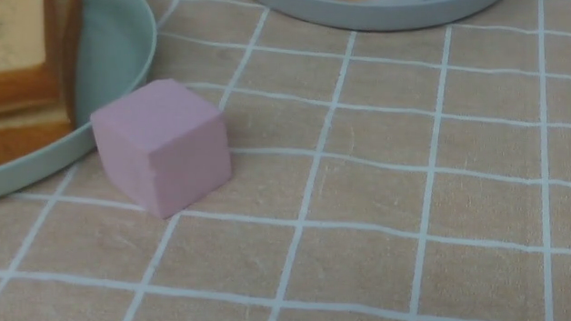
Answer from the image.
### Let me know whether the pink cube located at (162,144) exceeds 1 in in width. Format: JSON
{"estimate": true}

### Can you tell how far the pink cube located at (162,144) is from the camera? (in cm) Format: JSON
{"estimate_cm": 29.7}

